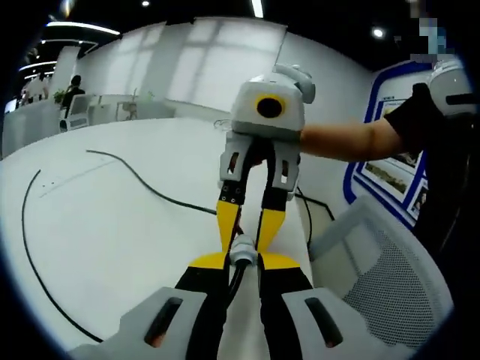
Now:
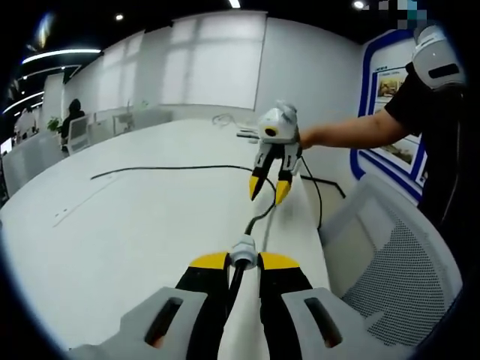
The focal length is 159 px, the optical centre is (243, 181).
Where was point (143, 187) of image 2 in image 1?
[134, 176]
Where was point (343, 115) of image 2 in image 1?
hidden
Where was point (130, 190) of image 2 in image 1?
[120, 176]
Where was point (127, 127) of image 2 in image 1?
[129, 116]
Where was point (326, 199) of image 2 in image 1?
[315, 219]
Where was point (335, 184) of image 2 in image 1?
[325, 206]
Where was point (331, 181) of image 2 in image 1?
[321, 202]
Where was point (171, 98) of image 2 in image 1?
[178, 95]
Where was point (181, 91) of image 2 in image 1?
[189, 89]
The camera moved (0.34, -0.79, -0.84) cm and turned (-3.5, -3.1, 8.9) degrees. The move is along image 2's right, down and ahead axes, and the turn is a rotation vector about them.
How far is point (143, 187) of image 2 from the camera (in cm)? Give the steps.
Same point in image 1: (134, 176)
Lens distortion: too large to triangulate
Depth: about 36.7 cm
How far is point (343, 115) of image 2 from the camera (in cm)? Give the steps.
Same point in image 1: hidden, so can't triangulate
Depth: about 185.3 cm
